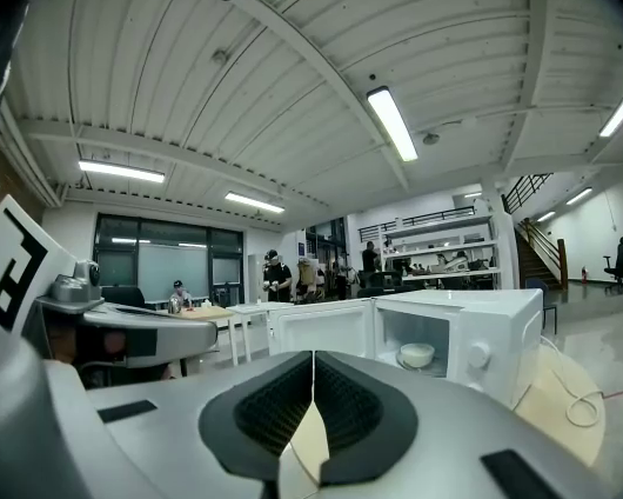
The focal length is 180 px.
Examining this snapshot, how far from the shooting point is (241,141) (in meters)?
2.112

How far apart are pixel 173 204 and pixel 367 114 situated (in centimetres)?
398.0

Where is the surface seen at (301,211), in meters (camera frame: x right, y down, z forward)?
(-0.259, -0.987, 4.561)

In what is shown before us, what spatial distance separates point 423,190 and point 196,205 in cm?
487.2

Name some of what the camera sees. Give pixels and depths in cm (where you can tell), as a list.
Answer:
- bowl (415, 356): 41.6 cm
- microwave (496, 318)

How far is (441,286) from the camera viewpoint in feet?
9.427

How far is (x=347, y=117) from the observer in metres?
1.852

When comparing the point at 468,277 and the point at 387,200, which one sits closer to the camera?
the point at 468,277

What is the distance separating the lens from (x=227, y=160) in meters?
2.433

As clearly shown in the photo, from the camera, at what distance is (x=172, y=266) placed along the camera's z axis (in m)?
3.354

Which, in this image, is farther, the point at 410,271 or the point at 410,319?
the point at 410,271

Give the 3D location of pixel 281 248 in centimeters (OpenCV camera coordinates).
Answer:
(-91.0, -2.0, 535.6)

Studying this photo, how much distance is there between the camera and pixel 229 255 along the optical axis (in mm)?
4459

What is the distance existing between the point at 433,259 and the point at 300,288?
365.6 cm

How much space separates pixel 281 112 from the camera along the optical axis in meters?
1.735

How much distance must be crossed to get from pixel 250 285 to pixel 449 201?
5.515 m

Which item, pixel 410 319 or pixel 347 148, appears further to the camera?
pixel 347 148

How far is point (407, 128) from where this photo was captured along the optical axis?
1.594 m
